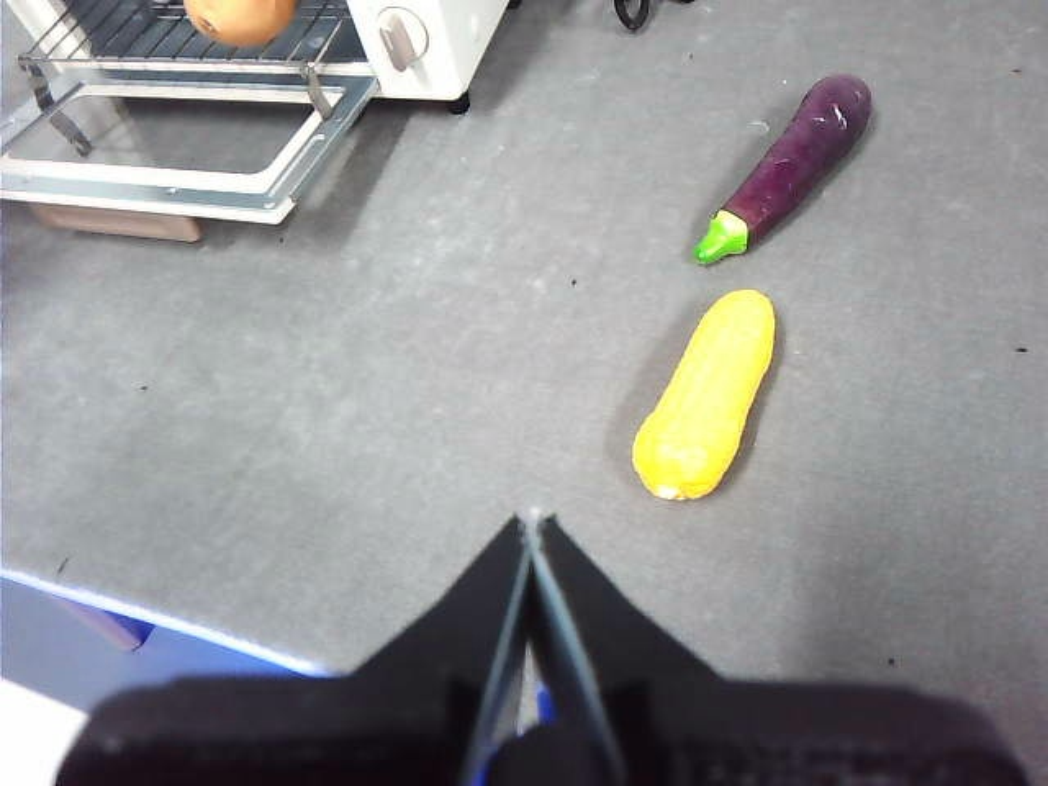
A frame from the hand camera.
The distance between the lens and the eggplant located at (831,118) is 45.1 centimetres.
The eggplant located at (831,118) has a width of 3.5 centimetres.
